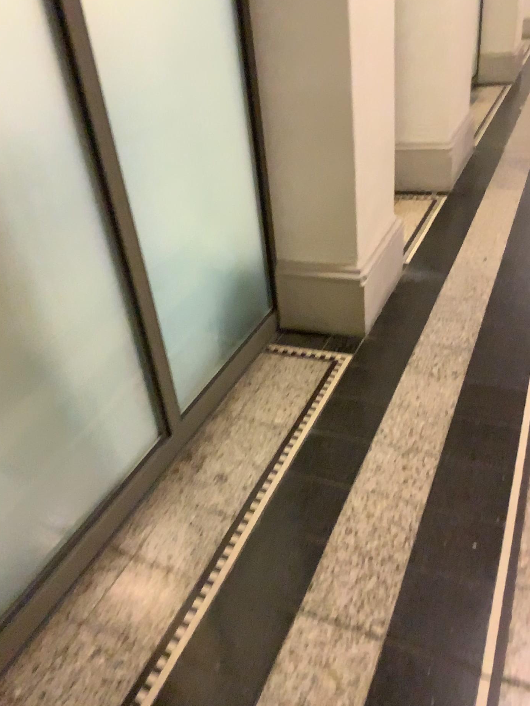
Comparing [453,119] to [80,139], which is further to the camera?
[453,119]

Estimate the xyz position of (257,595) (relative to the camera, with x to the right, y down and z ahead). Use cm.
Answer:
(-2, 59, 146)

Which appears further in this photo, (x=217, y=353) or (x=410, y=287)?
(x=410, y=287)

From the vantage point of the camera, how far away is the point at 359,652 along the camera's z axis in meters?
1.31

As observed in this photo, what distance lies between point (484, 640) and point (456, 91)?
3359 millimetres

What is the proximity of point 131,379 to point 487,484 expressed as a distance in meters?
1.03

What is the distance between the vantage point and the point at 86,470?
1.55 meters

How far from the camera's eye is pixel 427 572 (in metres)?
1.46

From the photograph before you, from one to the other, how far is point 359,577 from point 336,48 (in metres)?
1.57

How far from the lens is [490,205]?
354 cm

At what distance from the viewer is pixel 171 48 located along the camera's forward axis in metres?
1.63

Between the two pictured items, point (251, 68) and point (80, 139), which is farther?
point (251, 68)

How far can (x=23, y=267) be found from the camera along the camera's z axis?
1272mm

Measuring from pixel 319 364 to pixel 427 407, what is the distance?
459 mm

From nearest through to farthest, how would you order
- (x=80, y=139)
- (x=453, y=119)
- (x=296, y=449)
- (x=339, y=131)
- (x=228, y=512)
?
1. (x=80, y=139)
2. (x=228, y=512)
3. (x=296, y=449)
4. (x=339, y=131)
5. (x=453, y=119)

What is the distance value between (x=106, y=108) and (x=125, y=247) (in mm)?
337

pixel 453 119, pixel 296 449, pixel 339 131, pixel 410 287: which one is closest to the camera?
pixel 296 449

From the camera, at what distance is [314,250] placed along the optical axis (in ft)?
7.48

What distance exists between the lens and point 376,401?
2050 mm

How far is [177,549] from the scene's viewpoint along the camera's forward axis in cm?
160

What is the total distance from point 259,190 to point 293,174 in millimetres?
153

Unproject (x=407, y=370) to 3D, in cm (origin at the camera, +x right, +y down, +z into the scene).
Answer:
(52, 6, 219)

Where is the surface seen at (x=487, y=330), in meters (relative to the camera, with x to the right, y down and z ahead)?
(0.87, -0.09, 2.35)
